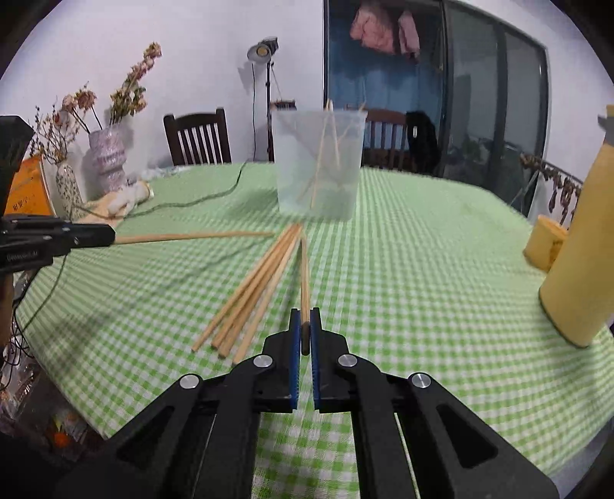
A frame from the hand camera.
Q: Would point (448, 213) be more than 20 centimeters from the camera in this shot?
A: yep
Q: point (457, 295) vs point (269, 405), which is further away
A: point (457, 295)
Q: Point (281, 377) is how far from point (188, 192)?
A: around 56.5 centimeters
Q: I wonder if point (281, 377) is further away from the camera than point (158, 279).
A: nope
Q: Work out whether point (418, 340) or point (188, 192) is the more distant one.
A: point (188, 192)
